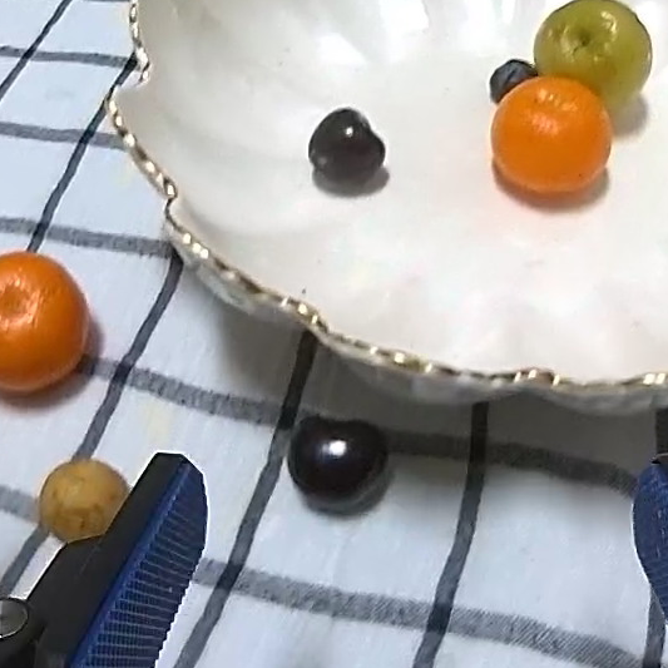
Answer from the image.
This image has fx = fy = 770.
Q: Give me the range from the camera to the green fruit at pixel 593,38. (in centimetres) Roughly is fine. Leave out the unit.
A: 28
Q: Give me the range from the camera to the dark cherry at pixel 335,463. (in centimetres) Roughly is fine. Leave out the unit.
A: 21
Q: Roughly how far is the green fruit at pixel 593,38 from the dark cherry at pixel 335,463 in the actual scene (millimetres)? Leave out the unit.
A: 185
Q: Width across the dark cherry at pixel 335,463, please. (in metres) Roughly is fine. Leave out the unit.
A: 0.03
